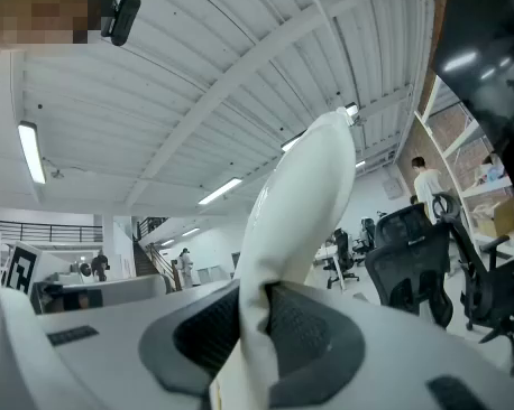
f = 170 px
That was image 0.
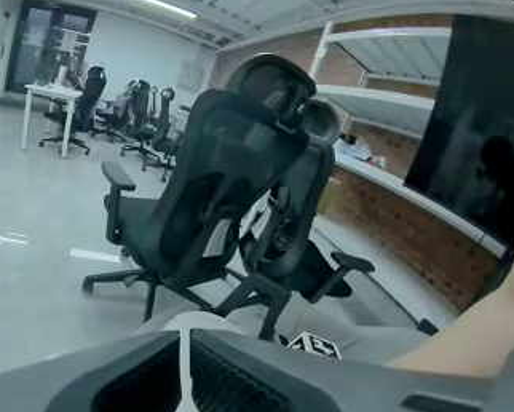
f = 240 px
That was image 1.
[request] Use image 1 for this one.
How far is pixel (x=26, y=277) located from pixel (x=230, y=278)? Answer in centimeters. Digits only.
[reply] 122
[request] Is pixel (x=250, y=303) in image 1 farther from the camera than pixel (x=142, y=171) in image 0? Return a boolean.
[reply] false
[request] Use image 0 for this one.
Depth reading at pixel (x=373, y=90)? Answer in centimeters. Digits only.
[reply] 203
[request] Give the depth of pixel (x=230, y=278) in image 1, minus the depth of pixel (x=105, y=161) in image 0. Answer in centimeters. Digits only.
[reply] -45
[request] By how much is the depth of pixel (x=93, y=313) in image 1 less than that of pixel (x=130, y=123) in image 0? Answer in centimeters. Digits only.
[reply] 80
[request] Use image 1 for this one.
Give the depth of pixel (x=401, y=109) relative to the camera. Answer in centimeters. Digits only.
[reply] 134
